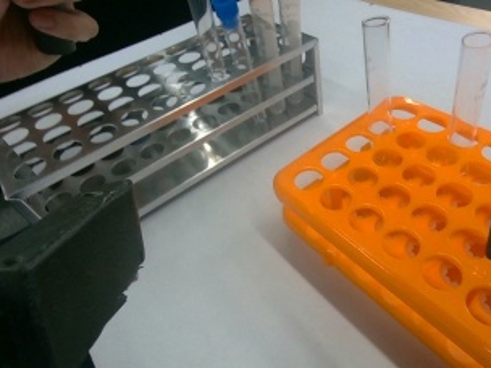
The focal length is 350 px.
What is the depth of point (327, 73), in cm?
38.6
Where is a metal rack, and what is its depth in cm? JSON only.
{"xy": [154, 125], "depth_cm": 23.4}
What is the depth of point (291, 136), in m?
0.318
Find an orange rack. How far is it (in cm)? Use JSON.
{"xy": [388, 192], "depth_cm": 20.0}
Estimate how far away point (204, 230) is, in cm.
25.7
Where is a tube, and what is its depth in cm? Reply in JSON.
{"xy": [478, 47], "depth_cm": 16.5}
